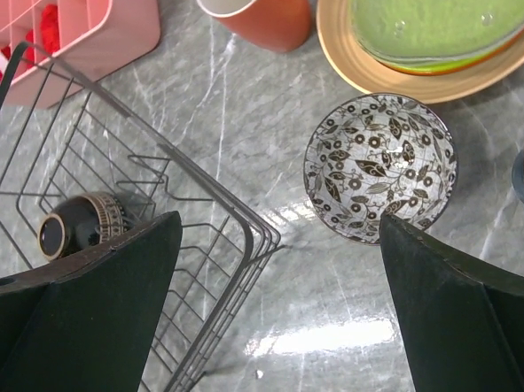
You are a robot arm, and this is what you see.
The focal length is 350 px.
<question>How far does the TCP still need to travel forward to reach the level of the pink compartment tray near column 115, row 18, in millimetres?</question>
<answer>It's 314 mm.</answer>
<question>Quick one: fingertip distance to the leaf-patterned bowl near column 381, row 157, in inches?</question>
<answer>That's about 7.4 in.</answer>
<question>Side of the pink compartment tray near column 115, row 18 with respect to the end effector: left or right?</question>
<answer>Left, no doubt.</answer>
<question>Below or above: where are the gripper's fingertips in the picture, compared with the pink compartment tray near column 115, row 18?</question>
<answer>The gripper's fingertips appear below the pink compartment tray near column 115, row 18 in the picture.</answer>
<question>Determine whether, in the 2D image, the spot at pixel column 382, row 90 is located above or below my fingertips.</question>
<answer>The spot at pixel column 382, row 90 appears above the fingertips in the 2D image.</answer>
